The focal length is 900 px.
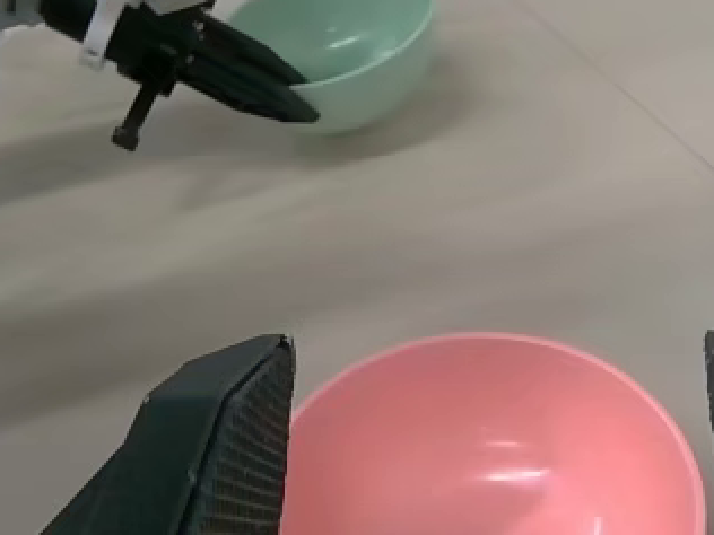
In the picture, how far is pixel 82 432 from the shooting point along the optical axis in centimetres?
37.3

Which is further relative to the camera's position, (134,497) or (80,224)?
(80,224)

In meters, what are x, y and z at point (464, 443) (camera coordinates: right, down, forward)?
(0.038, 0.063, 0.316)

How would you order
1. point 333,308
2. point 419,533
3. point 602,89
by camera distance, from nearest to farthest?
point 419,533 < point 333,308 < point 602,89

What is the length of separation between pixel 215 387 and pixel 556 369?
0.222 metres

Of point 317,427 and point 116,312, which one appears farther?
point 116,312

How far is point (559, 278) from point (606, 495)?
13.8cm

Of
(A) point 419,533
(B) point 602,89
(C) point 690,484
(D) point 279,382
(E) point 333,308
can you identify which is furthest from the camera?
(B) point 602,89

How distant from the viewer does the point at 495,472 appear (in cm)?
31.7

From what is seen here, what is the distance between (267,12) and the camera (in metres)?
0.565

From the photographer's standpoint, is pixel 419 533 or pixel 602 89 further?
pixel 602 89

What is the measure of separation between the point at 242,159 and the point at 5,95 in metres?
0.214

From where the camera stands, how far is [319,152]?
51.1 cm

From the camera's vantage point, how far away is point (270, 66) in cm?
46.8

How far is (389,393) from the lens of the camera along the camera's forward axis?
297mm

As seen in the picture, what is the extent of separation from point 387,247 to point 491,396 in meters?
0.149

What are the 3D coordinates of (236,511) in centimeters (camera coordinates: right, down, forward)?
(-1.0, 2.1, 7.6)

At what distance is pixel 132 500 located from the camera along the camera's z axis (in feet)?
0.224

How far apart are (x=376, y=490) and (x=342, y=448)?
0.023m

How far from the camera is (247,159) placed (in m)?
0.513

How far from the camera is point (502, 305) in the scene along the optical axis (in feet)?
1.309

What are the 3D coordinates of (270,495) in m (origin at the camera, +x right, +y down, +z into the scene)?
(-0.009, 0.023, 0.089)

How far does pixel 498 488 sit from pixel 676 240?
0.174 meters
